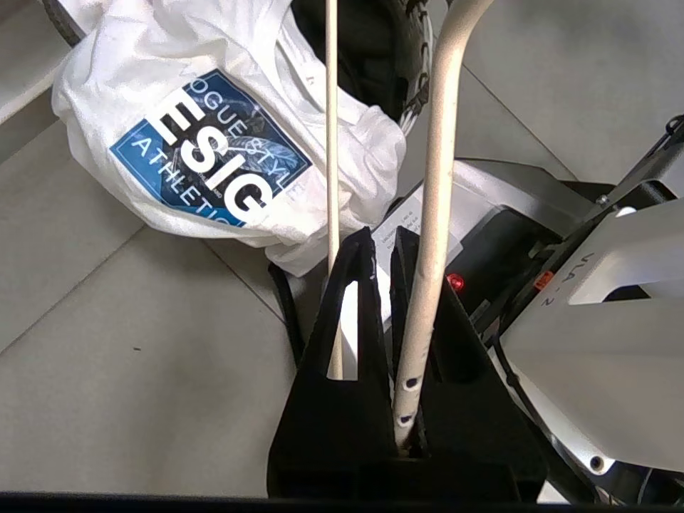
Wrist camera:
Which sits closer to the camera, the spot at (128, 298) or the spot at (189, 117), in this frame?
the spot at (189, 117)
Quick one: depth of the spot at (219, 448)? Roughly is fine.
about 31 inches
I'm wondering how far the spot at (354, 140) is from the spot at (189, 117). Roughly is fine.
about 7 inches
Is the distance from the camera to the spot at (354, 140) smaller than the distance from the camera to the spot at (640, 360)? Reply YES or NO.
NO
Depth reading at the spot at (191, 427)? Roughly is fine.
about 31 inches
